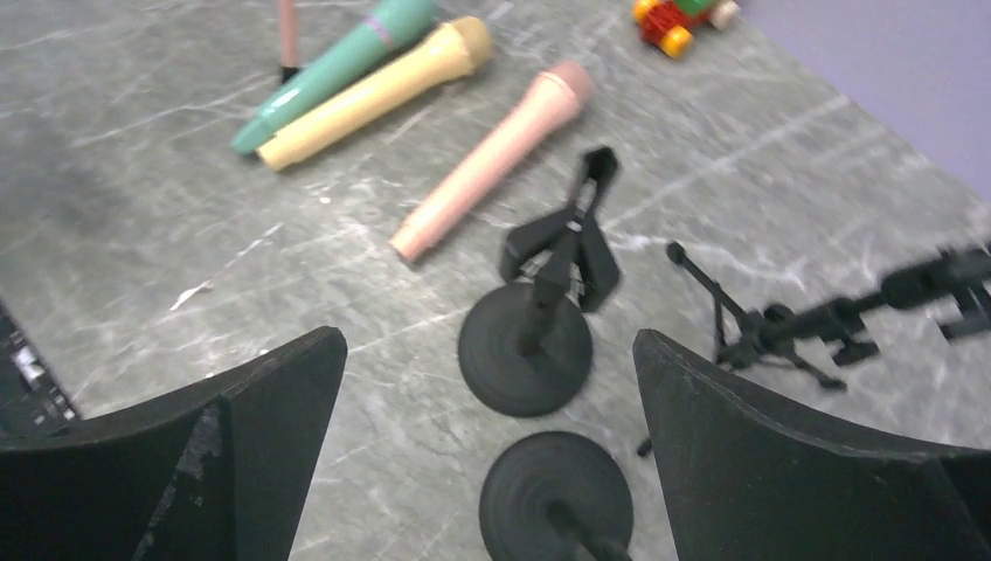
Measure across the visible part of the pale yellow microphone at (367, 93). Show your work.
Physical size ~ 23.2 cm
Edge pixels: (257, 150), (487, 33)
Size in the image = sqrt((487 - 257)**2 + (150 - 33)**2) = 258 px
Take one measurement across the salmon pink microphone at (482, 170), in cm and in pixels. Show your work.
Physical size ~ 23.1 cm
Edge pixels: (400, 253), (583, 70)
Size in the image = sqrt((583 - 400)**2 + (253 - 70)**2) = 259 px
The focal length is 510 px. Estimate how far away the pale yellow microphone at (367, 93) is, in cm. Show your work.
Depth = focal length * physical size / size in the image = 510 * 23.2 / 258 = 45.9 cm
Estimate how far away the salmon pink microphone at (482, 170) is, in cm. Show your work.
Depth = focal length * physical size / size in the image = 510 * 23.1 / 259 = 45.5 cm
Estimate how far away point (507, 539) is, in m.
0.366
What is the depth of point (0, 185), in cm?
45.4
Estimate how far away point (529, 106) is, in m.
0.449
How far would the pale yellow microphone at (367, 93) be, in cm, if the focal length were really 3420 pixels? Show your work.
Depth = focal length * physical size / size in the image = 3420 * 23.2 / 258 = 307.5 cm
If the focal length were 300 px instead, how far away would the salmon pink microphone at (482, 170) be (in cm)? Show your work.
Depth = focal length * physical size / size in the image = 300 * 23.1 / 259 = 26.8 cm
